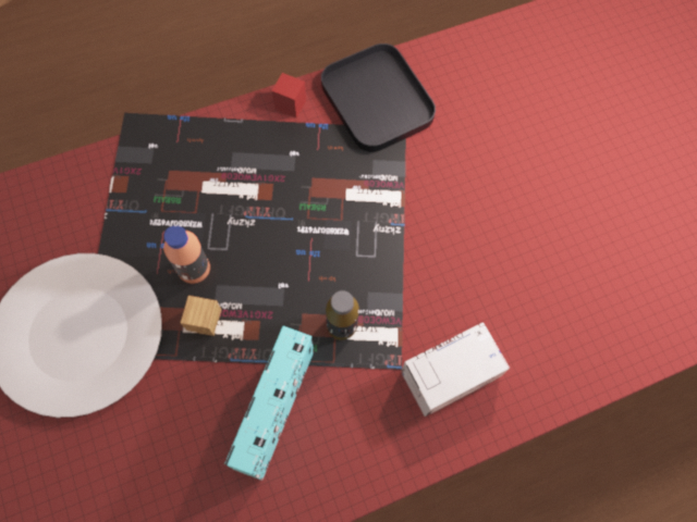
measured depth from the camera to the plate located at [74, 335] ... 1.044 m
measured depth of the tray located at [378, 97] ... 1.201 m
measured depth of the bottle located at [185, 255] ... 0.988 m
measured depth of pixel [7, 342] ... 1.032 m
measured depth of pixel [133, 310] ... 1.054 m
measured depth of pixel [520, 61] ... 1.239 m
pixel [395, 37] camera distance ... 2.014 m
